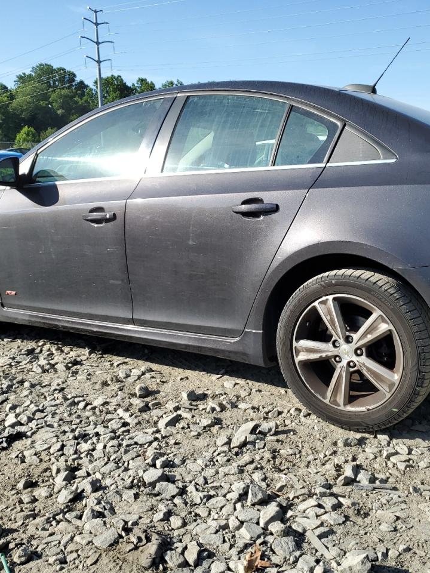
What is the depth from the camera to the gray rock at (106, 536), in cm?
210.2
